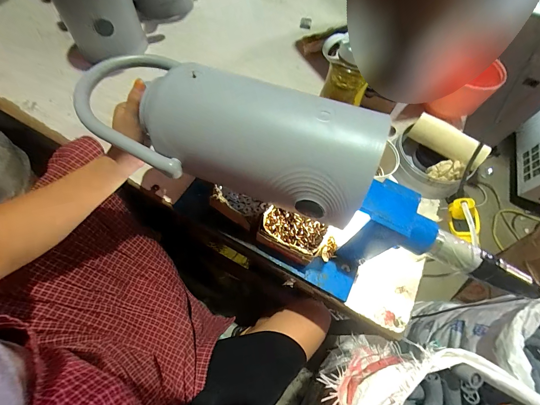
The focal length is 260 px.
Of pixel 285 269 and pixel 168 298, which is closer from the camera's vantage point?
pixel 285 269

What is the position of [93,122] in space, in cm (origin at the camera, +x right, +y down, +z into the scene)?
(-24.0, -10.8, 35.6)

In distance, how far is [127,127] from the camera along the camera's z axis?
373 millimetres

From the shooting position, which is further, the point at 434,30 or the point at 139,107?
the point at 434,30

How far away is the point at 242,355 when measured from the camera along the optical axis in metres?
0.527

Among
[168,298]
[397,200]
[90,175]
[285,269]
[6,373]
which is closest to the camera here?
[6,373]

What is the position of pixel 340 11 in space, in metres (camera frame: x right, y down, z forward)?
(0.292, -0.795, 1.092)

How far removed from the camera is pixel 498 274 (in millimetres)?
336

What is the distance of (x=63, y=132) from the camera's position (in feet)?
1.862

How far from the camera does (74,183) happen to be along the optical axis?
0.387 metres

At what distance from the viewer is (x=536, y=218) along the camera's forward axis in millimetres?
1403

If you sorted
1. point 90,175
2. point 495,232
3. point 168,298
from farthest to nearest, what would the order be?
point 495,232 → point 168,298 → point 90,175

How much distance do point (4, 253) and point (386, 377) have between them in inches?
23.40

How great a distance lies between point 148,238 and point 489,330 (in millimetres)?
870

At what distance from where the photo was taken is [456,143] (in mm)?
514

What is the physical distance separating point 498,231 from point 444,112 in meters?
1.130

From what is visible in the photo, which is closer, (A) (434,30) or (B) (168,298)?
(B) (168,298)

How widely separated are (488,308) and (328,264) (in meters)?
0.600

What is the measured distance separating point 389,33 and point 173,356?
113.1 cm

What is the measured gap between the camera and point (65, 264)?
0.445 metres

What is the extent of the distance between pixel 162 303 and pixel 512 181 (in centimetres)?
187.0

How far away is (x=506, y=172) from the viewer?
1.516 metres

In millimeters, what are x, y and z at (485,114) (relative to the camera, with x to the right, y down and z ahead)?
(909, -371, 1103)
